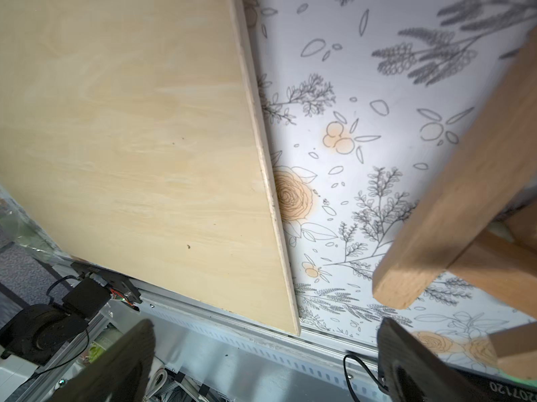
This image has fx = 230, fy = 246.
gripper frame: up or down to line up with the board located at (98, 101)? up
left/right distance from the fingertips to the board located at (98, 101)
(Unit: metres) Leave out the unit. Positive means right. -0.114
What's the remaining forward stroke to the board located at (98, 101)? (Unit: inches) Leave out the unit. 4.0
